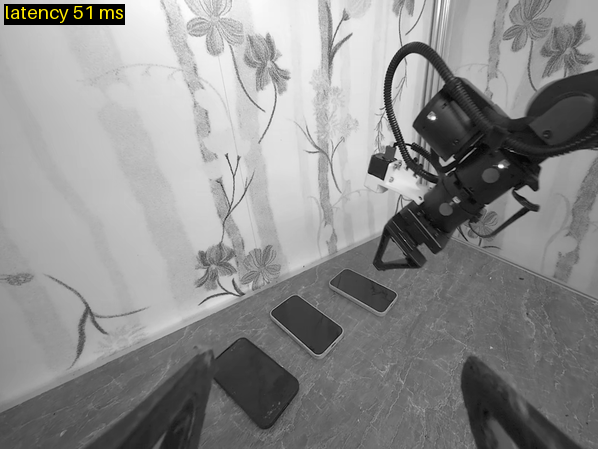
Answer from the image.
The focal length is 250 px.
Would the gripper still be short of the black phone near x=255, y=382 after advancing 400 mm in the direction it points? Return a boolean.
False
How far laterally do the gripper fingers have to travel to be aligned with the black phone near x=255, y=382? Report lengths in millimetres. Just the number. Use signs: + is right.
-123
